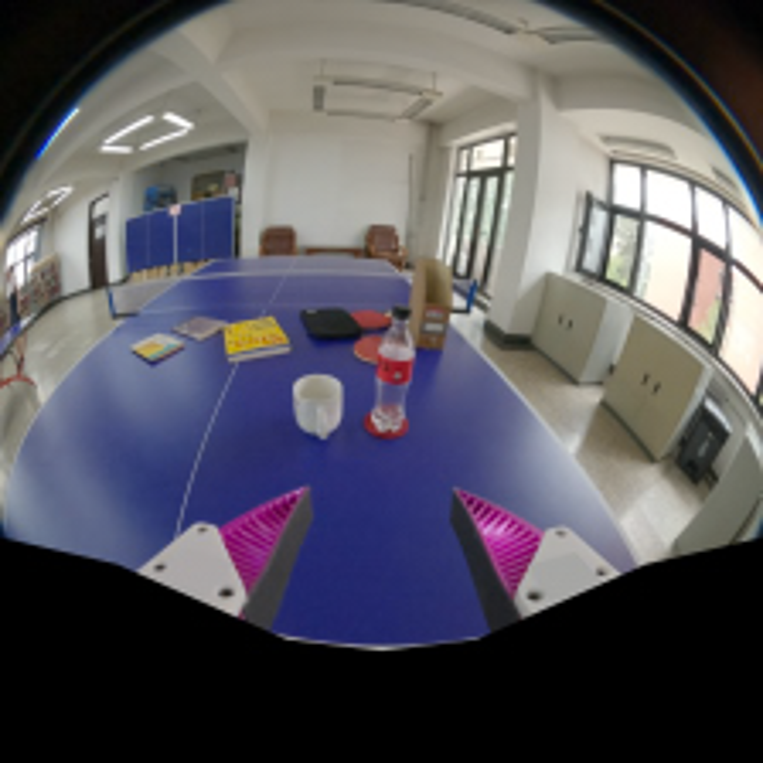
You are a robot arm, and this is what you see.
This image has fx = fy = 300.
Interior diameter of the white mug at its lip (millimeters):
85
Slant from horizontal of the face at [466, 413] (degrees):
0
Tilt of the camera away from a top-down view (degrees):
59
